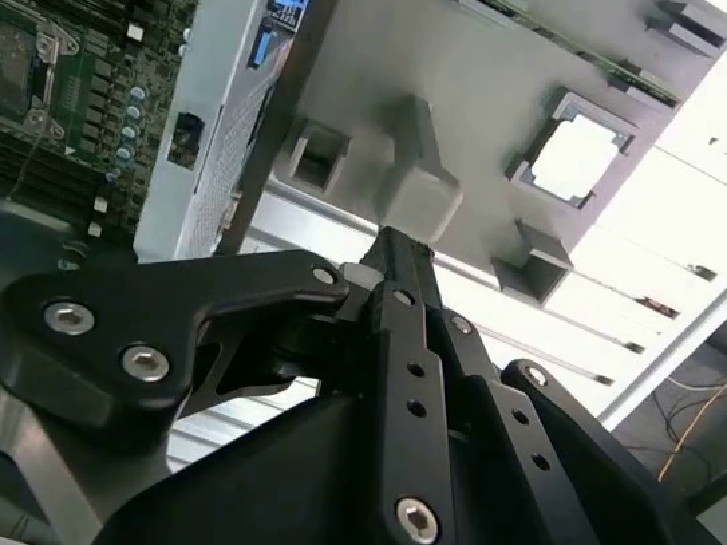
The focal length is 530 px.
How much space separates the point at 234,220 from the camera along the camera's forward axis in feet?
1.20

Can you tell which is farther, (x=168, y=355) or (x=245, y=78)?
(x=245, y=78)

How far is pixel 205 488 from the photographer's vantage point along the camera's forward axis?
2.44 inches

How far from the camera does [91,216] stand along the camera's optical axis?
369mm

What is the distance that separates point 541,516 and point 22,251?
36.6 centimetres

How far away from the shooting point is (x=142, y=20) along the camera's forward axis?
296 mm

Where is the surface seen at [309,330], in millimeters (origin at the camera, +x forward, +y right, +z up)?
(107, -11, -12)

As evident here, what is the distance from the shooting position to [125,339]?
73 mm

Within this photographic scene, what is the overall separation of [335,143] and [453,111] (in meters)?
0.08

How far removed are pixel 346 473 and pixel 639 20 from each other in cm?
33.1

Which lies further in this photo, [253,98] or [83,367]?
[253,98]

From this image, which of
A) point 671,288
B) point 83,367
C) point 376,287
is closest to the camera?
point 83,367

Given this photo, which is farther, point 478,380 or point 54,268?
point 54,268

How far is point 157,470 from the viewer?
69 mm

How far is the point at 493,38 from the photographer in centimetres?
31.4

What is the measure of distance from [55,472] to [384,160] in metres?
0.31

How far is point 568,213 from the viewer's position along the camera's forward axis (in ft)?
1.21

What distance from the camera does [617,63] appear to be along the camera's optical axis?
0.32 metres

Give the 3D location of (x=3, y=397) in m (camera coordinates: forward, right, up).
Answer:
(0.071, -0.049, -0.017)

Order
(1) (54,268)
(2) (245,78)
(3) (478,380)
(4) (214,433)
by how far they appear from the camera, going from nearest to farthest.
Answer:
(3) (478,380) → (2) (245,78) → (1) (54,268) → (4) (214,433)

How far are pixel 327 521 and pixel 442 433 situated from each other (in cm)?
2.3

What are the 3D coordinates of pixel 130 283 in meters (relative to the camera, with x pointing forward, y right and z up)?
(0.084, -0.037, -0.002)

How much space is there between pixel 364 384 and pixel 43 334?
0.05m
